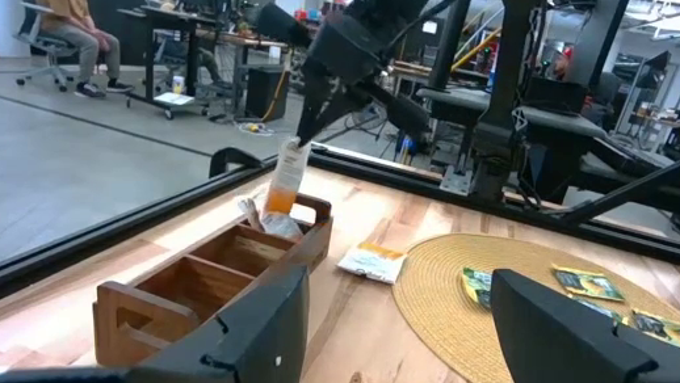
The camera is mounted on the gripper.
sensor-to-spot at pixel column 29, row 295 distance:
411 mm.
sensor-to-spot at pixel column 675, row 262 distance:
715 mm.
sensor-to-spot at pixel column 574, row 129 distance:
1004 mm.
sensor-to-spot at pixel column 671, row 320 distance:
502 mm.
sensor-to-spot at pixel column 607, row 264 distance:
648 mm.
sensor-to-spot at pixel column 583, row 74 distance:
1140 mm.
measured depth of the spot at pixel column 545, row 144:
1068 mm.
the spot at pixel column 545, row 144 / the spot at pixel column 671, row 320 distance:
642 mm.
